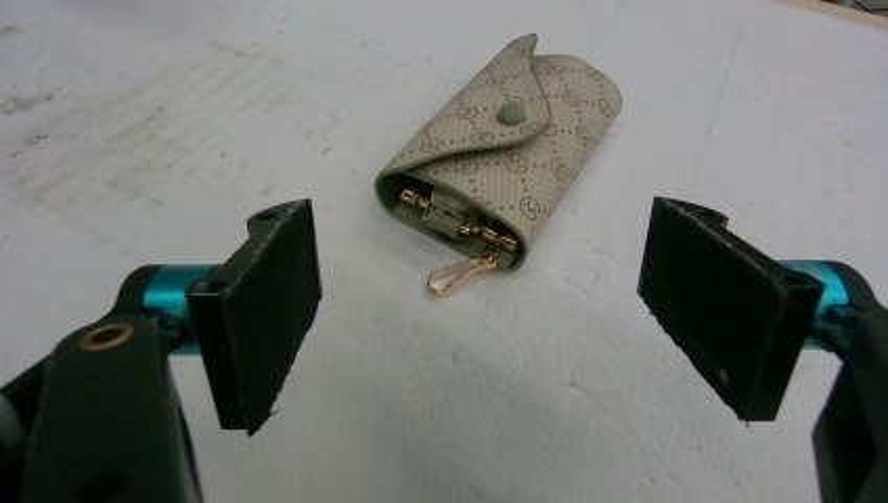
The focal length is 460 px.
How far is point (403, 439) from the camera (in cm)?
13.5
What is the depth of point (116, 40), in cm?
24.6
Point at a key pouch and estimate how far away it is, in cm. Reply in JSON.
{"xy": [472, 183], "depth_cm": 16.0}
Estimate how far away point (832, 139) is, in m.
0.22
